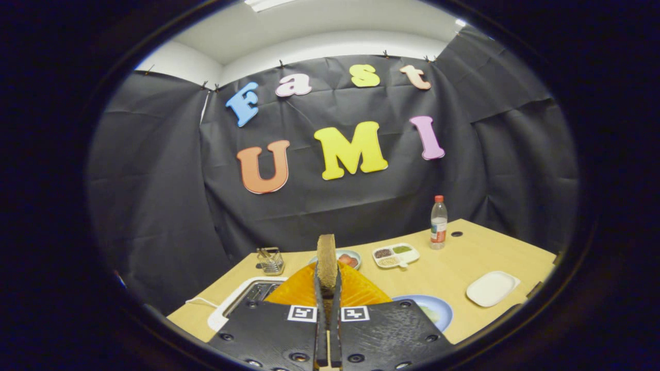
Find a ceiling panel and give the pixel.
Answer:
(265, 4)

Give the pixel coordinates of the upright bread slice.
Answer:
(327, 260)

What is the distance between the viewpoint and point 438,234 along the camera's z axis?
51.2 centimetres

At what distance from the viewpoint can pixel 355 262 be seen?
0.552 metres

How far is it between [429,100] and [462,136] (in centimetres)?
34.3

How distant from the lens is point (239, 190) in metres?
0.852

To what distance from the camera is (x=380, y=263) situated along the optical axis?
521 millimetres

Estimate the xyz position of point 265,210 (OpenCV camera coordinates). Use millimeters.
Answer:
(-385, 141, 859)

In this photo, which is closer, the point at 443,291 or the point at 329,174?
the point at 443,291

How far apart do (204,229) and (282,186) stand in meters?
0.567

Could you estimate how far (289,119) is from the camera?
865mm

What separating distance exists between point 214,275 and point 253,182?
71.2cm

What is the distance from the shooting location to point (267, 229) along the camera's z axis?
0.856 metres

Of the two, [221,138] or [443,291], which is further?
[221,138]

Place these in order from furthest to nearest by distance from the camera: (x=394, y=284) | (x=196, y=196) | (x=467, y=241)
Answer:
1. (x=196, y=196)
2. (x=467, y=241)
3. (x=394, y=284)

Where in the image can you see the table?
(464, 263)

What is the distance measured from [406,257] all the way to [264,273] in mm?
543

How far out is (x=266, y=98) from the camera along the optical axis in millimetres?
848

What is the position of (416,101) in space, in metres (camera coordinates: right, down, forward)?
(0.525, -0.638, 0.820)

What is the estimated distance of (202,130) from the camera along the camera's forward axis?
764mm
